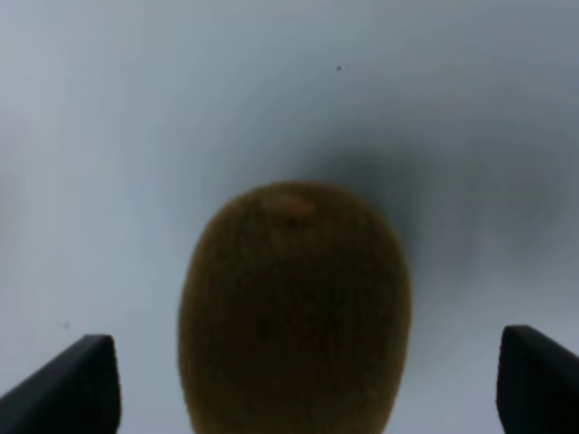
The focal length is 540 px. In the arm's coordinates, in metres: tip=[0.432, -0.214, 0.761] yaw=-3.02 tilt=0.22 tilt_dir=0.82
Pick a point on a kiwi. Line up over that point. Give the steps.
Kiwi: pixel (294, 308)
Spot straight below the gripper: (308, 360)
Offset right in the picture: about -0.004 m
Offset up in the picture: about 0.012 m
Picture right, in the arm's axes = (cos(yaw), sin(yaw)) = (cos(-3.02), sin(-3.02)) = (-0.993, -0.121)
Picture up, in the arm's axes = (-sin(yaw), cos(yaw)) = (0.121, -0.993)
Move = offset right * picture right + offset up * picture up = -0.004 * (-0.993, -0.121) + 0.012 * (0.121, -0.993) = (0.005, -0.011) m
New position = tip + move = (0.432, -0.214) + (0.005, -0.011) = (0.437, -0.225) m
Distance to move = sqrt(0.005^2 + (-0.011)^2) = 0.012 m
Lined up before the move (within 0.02 m)? 0.012 < 0.02, so yes
